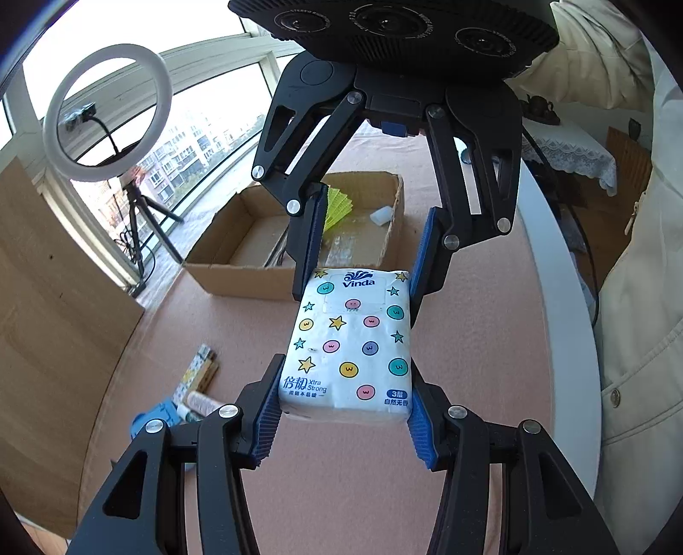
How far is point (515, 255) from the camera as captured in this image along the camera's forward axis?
256 mm

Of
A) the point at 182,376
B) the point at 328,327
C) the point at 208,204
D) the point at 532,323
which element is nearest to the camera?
the point at 328,327

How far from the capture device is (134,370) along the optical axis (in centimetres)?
29.2

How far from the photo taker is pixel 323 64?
3.21 inches

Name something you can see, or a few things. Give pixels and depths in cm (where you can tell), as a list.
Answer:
- cream jacket (640, 299)
- white Vinda tissue pack (350, 341): 10.1 cm
- open cardboard box (239, 265)

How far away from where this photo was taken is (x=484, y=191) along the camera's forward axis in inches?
3.93

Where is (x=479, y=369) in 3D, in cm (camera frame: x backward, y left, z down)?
(-19.7, -11.7, 6.8)

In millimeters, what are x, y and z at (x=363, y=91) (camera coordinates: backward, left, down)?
(-86, -8, -82)

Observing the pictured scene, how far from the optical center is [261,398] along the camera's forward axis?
8.1 cm

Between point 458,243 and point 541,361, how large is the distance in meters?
0.17

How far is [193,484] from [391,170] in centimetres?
53.2

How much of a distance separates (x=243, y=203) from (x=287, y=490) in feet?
1.31

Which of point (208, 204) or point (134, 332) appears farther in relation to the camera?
point (208, 204)

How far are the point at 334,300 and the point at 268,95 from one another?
111.1 centimetres

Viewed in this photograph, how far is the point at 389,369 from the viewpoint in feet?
0.30

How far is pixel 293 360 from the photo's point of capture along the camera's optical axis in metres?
0.10

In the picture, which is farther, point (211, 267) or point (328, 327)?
point (211, 267)

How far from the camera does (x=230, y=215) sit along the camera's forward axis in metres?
0.37
